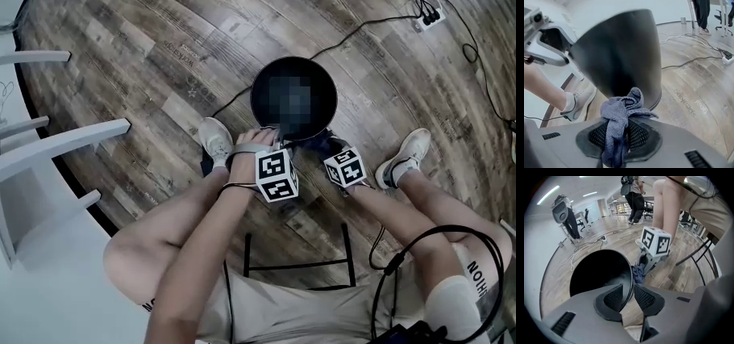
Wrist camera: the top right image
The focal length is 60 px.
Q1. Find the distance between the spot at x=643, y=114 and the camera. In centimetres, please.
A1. 9.8 cm.

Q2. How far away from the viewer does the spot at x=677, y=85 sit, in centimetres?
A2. 23.4 cm.

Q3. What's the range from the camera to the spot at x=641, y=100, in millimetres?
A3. 102 mm.

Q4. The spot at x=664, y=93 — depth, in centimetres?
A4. 23.6 cm.

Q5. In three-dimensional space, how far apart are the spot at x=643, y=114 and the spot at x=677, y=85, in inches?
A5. 9.1 in.

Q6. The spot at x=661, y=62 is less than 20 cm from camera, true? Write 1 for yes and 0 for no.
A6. 0

